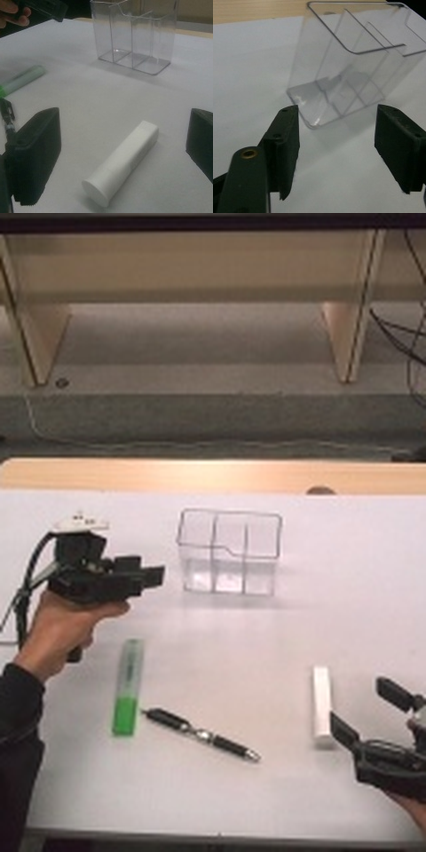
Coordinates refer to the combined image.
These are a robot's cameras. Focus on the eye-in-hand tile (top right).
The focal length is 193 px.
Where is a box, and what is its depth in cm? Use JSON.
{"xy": [356, 62], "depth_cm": 13.1}
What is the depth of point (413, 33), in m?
0.210
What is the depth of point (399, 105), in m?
0.268
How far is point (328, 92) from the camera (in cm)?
15.7
